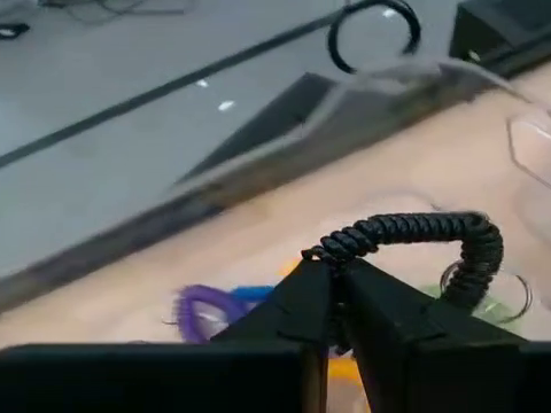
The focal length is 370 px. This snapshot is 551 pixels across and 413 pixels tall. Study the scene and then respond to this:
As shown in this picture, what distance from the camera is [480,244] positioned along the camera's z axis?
112 mm

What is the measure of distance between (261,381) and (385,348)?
0.031m

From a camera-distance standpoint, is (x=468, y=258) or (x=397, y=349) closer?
(x=397, y=349)

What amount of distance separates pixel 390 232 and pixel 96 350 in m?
0.084

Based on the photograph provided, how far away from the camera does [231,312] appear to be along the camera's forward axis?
8.71 inches

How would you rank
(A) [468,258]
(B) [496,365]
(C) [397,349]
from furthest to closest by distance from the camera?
1. (A) [468,258]
2. (C) [397,349]
3. (B) [496,365]

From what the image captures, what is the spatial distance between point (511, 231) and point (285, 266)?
0.140 metres

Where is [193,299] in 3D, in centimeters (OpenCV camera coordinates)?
(-5.1, 5.9, 23.5)

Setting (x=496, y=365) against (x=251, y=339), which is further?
(x=251, y=339)

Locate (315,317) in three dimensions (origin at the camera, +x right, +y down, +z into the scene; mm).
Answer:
(7, 21, 68)

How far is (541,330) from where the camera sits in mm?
190

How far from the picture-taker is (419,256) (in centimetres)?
22.3

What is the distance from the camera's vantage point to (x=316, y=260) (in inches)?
3.95

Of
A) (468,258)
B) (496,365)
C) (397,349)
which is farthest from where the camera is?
(468,258)

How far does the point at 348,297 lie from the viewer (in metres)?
0.090

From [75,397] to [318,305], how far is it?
1.74 inches

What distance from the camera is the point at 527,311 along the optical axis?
19.7cm

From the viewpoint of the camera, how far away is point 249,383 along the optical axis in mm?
38

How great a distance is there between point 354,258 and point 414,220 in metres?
0.024

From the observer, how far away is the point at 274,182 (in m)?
0.266

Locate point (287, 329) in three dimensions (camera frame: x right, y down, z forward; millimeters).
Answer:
(2, 21, 62)

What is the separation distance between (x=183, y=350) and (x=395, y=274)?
20.3cm
